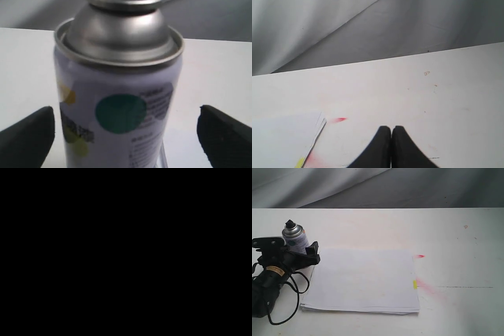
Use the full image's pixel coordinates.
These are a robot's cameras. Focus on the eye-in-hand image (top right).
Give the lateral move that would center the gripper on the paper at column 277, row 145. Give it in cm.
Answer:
20.6 centimeters to the left
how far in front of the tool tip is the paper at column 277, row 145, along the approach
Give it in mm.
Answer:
Around 253 millimeters
